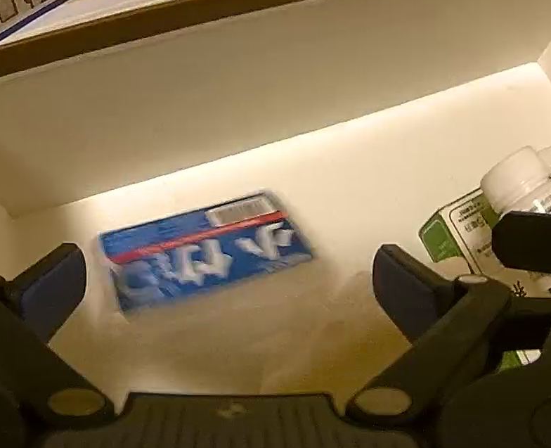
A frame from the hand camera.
Find the bottle. Give the pixel, then the depth in inches.
Answer: 524,181, 6.7 inches
